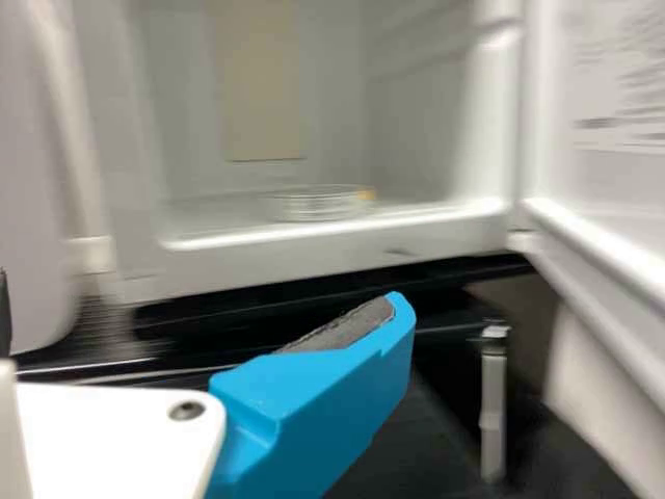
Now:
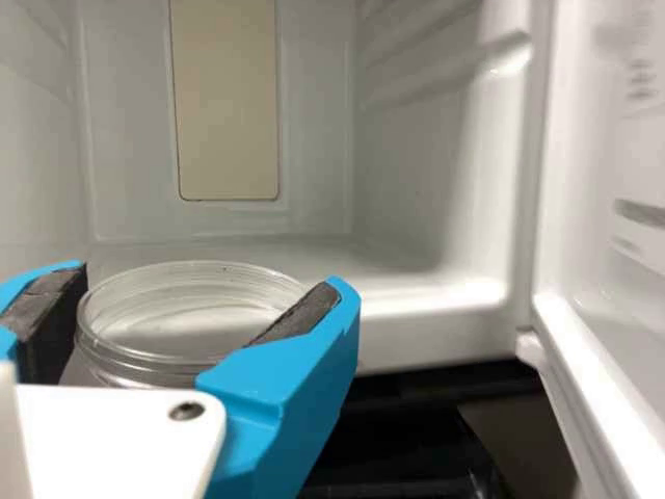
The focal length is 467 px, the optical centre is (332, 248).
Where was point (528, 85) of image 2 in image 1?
[512, 54]
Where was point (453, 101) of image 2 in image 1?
[454, 68]
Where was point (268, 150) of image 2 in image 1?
[293, 115]
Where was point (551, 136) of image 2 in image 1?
[528, 89]
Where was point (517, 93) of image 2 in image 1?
[504, 60]
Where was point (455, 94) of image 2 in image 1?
[455, 62]
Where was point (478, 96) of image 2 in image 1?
[474, 63]
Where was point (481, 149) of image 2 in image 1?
[478, 102]
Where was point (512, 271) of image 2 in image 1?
[504, 186]
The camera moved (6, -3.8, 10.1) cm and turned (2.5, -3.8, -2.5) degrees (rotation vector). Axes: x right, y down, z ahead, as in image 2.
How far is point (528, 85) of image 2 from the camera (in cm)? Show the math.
Match in image 1: (512, 54)
Lens distortion: small
With the camera's turn undone = (512, 54) rotated by (-2.5, 3.8, 2.5) degrees = (553, 81)
Shift in x = 553 - 528 = 25 px
Pixels from centre = 553 - 332 = 221 px
Depth = (focal length · move right - pixels from centre · move ahead) / shift = (467 · 6 - 221 · 10.1) / 25 = (2802 - 2232.1) / 25 = 569.9 / 25 = 22.8 cm
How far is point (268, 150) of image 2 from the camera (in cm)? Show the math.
Match in image 1: (293, 115)
Lens distortion: small
With the camera's turn undone = (293, 115) rotated by (-2.5, 3.8, 2.5) degrees = (330, 136)
Shift in x = 330 - 268 = 62 px
Pixels from centre = 330 - 332 = -2 px
Depth = (focal length · move right - pixels from centre · move ahead) / shift = (467 · 6 - (-2) · 10.1) / 62 = (2802 - (-20.2)) / 62 = 2822.2 / 62 = 45.5 cm
